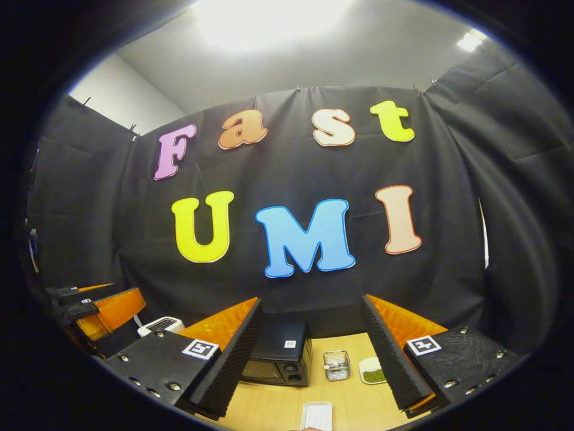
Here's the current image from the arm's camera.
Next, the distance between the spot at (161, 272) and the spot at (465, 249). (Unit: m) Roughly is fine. 1.33
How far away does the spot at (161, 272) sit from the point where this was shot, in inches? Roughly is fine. 28
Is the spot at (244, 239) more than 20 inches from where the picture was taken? yes
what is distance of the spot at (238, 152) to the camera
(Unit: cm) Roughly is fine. 78
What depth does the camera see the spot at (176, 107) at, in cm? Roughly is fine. 167
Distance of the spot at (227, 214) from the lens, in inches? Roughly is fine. 29
